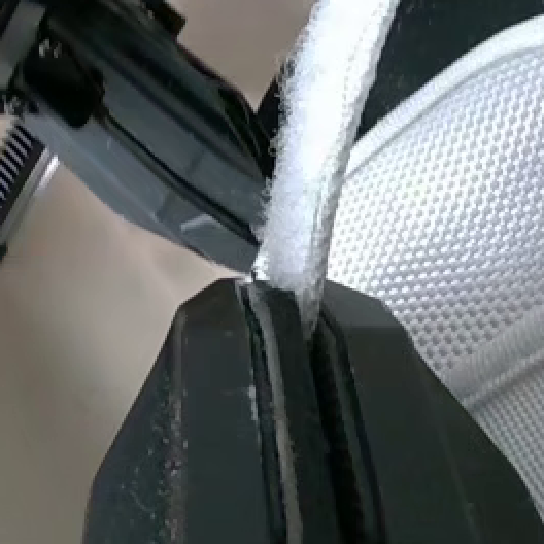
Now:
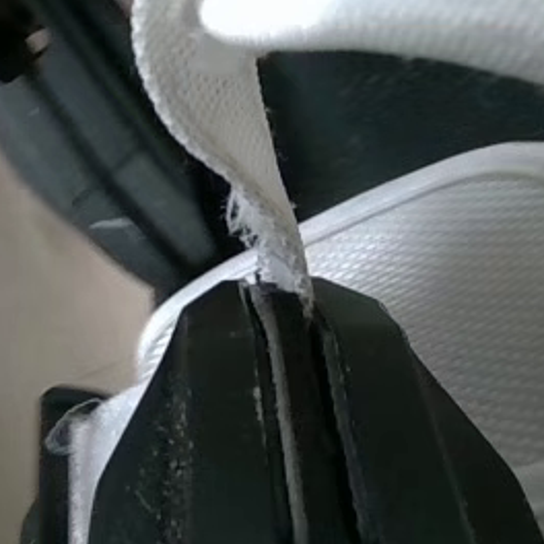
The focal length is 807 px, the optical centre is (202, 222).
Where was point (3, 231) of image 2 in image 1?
[136, 284]
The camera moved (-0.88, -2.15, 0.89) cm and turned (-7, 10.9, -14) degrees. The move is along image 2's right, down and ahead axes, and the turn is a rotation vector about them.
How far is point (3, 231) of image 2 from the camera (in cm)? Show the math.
Match in image 1: (136, 284)
Lens distortion: small
Without the rotation = (136, 284) rotated by (7, -10.9, 14) degrees = (-23, 149)
Disparity in y = 149 − 231 = -82 px
Pixels from centre = 149 − 222 = -73 px
Depth = (focal length × move down − pixels from centre × move ahead) / disparity = (807 × (-2.15) − (-73) × 0.89) / (-82) = (-1735.05 − (-64.97)) / (-82) = -1670.08 / (-82) = 20.4 cm
